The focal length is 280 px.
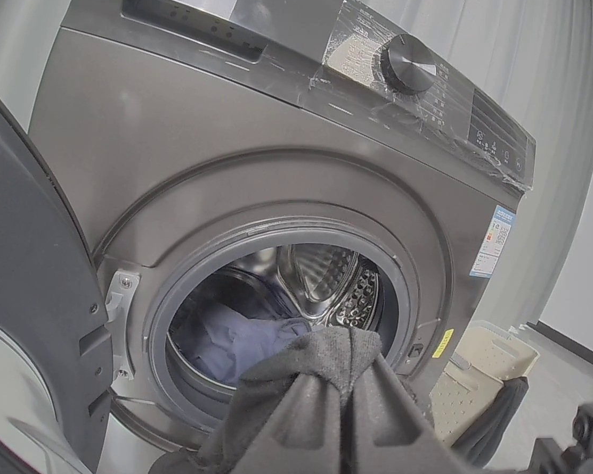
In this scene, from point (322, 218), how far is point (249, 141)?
0.341 feet

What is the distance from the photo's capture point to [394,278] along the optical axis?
1.044ft

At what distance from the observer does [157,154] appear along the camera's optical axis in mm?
206

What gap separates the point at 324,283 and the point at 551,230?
1.826 m

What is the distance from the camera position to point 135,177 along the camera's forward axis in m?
0.208

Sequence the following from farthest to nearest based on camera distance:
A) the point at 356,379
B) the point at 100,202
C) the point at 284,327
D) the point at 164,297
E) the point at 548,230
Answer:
the point at 548,230
the point at 284,327
the point at 164,297
the point at 100,202
the point at 356,379

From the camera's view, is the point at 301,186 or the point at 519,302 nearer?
the point at 301,186

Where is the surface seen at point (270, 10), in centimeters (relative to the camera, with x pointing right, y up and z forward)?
(-2.7, 17.7, 17.6)

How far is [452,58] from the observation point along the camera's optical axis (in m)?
0.788

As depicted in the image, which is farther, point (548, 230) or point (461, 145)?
point (548, 230)

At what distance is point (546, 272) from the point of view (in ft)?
5.222

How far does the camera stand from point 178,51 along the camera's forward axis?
0.178 m

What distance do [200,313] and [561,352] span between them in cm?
252.1

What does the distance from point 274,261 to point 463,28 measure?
1.095 metres

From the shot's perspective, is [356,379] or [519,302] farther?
[519,302]

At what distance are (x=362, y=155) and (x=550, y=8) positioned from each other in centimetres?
193.1

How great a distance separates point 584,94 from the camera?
1.156 metres

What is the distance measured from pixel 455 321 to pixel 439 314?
0.045 m

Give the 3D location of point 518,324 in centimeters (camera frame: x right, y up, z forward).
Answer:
(169.2, -75.6, 172.8)

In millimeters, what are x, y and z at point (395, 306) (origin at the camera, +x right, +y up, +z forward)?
(126, -94, 345)

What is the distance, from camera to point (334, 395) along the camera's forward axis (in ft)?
0.221

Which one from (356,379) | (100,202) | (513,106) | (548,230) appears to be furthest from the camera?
(548,230)

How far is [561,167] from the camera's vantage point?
1.243 metres
